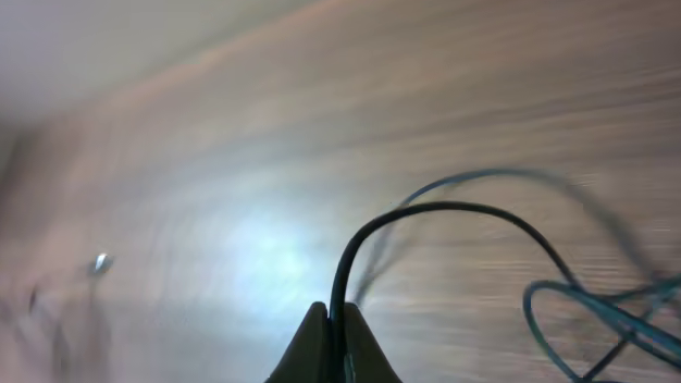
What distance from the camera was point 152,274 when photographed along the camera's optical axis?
16.77 inches

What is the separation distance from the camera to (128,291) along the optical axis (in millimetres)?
437

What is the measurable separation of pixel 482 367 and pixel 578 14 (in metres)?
0.286

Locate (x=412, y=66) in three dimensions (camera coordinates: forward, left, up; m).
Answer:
(0.349, -0.071, 0.123)

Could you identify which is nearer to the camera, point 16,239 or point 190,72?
point 190,72

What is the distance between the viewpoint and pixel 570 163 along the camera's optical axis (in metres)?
0.254

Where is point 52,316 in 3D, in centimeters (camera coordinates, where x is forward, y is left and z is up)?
(49.7, 41.4, -17.9)

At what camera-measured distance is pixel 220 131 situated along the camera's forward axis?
46.0cm

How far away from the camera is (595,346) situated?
0.702 feet

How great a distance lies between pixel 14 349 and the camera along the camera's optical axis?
1.687ft

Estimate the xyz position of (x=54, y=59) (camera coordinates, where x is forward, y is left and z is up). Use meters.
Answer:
(0.585, 0.485, 0.224)

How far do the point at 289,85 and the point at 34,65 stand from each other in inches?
20.19

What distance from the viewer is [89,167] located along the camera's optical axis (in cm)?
59.9

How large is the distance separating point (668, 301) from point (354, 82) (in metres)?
0.306

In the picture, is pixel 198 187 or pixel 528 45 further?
pixel 198 187

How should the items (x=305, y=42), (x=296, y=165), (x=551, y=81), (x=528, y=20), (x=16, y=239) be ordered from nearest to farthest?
(x=551, y=81) < (x=528, y=20) < (x=296, y=165) < (x=305, y=42) < (x=16, y=239)

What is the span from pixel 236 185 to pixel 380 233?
0.192m

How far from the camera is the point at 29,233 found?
62.3 cm

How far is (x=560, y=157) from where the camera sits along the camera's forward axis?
25.9 cm

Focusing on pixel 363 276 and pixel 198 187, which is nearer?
pixel 363 276

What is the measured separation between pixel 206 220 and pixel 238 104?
15.7 cm

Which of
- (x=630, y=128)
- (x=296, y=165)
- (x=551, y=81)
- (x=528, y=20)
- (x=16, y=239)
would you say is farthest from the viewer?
(x=16, y=239)

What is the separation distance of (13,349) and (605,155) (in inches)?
30.27
